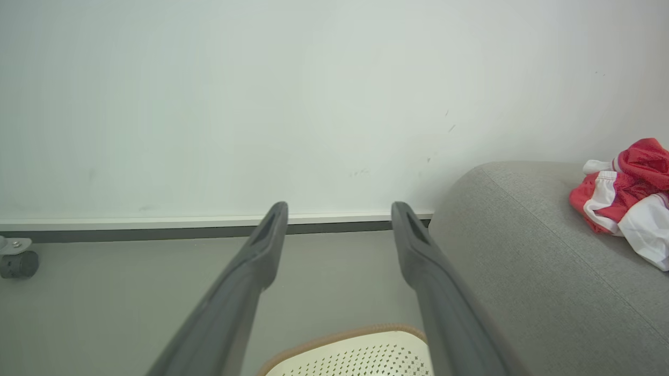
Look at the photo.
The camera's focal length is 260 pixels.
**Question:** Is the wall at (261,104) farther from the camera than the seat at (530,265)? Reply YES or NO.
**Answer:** YES

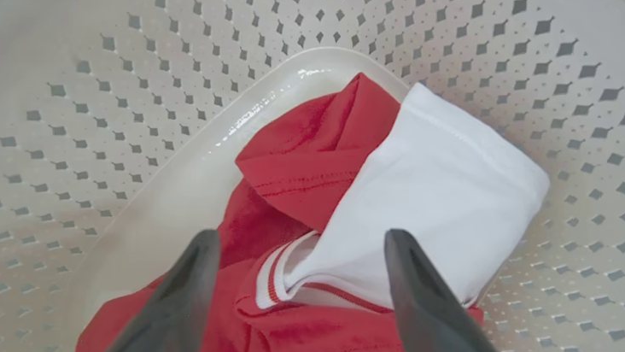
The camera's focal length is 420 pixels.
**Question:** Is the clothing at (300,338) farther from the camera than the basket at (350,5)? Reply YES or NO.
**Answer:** NO

